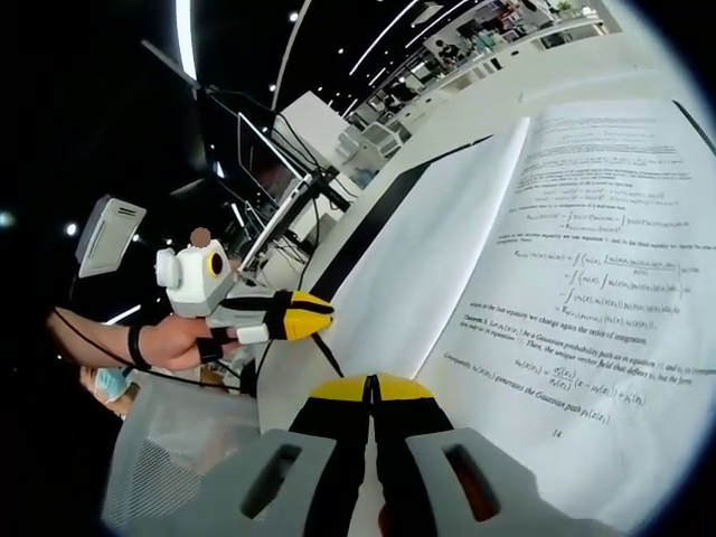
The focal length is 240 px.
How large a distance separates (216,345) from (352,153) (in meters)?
4.025

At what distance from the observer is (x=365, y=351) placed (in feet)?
0.528

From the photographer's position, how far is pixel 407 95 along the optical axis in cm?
386.0

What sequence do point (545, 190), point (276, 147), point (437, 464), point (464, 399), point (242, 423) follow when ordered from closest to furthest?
point (437, 464)
point (464, 399)
point (545, 190)
point (242, 423)
point (276, 147)

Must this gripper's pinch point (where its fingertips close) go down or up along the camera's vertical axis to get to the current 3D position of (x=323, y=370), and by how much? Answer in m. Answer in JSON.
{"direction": "down", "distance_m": 0.023}

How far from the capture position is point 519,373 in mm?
70

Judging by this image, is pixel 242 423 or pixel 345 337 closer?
pixel 345 337

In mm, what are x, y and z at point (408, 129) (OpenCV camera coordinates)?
(513, -1790, 2504)

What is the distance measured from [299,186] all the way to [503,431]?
52.6 cm

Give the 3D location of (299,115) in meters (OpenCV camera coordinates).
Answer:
(-1.339, -3.102, 3.750)

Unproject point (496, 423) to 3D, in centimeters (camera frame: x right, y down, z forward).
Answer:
(4.7, 5.5, 6.4)

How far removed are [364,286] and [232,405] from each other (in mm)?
245

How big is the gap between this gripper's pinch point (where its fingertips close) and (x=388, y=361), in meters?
0.015

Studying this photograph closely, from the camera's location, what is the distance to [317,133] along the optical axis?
387.0 cm

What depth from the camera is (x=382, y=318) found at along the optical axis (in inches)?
6.80

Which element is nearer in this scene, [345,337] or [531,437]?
[531,437]

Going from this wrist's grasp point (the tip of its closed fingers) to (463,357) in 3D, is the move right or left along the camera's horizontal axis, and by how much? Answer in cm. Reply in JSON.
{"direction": "right", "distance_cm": 4.0}

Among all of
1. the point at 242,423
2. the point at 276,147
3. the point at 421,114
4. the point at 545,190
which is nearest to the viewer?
the point at 545,190

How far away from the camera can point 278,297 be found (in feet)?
0.806

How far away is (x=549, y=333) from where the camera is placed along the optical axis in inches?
2.71

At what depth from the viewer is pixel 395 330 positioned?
15.0 cm

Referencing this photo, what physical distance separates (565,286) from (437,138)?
0.454 metres

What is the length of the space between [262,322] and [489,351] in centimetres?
19.5

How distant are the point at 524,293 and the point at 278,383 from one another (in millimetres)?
266

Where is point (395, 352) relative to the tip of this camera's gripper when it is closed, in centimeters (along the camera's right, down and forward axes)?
(1.3, -1.4, 1.0)

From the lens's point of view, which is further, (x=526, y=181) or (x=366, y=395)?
(x=526, y=181)

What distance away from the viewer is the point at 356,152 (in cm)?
356.3
